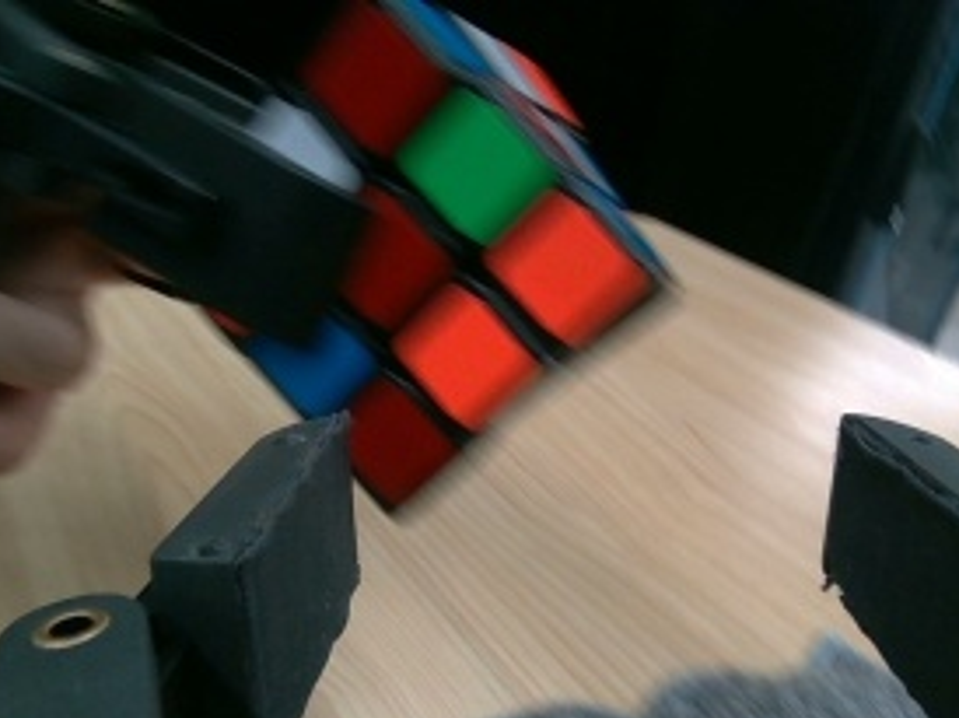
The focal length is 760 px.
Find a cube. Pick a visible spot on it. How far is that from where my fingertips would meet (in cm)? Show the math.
Where the fingertips would meet: at (590, 464), depth ≈ 11.2 cm
Cube: at (474, 225), depth ≈ 11.0 cm
Ahead = object depth - fingertip depth = 11.0 - 11.2 = -0.2 cm
Right of the fingertips ≈ -1.7 cm
Down from the fingertips ≈ -3.5 cm
Total distance = sqrt(ahead^2 + right^2 + down^2) = sqrt((-0.2)^2 + (-1.7)^2 + (-3.5)^2) = 3.9 cm
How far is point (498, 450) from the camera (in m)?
0.324
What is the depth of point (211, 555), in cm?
6.5
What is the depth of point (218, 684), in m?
0.067
